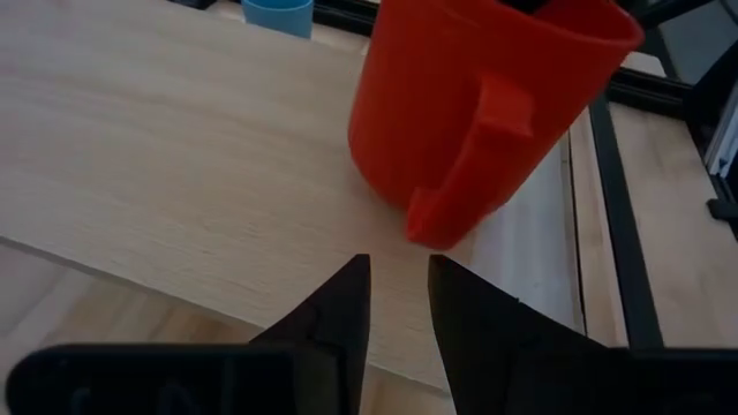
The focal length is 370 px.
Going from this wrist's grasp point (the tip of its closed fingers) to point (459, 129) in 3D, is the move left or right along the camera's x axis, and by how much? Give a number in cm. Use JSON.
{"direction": "right", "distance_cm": 1.9}

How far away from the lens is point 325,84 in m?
0.23

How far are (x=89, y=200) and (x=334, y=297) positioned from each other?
0.479 feet

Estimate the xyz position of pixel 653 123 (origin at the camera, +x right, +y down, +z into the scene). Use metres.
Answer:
(0.414, -0.128, 0.543)

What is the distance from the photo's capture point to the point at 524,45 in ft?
0.33

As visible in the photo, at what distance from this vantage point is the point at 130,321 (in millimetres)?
269

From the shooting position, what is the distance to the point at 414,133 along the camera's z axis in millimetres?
133

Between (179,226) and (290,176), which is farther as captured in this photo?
(290,176)

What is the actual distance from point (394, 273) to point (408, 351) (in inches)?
1.29

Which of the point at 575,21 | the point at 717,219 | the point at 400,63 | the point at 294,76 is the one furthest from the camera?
the point at 717,219

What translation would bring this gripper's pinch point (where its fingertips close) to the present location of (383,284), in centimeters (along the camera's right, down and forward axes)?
(-0.5, 1.1, 4.7)

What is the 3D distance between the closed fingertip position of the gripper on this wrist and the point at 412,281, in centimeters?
5.2

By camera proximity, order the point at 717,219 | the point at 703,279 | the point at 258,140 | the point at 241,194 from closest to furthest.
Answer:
the point at 241,194 → the point at 258,140 → the point at 703,279 → the point at 717,219

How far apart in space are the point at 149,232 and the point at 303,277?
0.07 m

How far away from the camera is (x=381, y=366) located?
5.39 inches

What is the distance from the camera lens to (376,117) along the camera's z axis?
14.2 centimetres

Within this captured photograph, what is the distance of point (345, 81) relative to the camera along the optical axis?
0.787ft

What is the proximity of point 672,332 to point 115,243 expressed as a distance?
16.88 inches

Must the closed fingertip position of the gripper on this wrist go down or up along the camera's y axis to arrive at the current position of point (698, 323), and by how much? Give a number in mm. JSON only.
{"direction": "down", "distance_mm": 85}

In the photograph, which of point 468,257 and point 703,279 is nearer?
point 468,257

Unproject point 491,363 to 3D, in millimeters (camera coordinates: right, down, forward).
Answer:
(21, 27, 66)

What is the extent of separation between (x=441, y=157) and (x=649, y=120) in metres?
0.58

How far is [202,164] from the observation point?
0.18 meters

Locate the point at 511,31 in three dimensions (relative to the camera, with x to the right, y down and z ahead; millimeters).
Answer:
(37, -48, 99)

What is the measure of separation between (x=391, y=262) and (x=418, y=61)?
8.4 cm

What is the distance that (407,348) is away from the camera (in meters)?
0.14
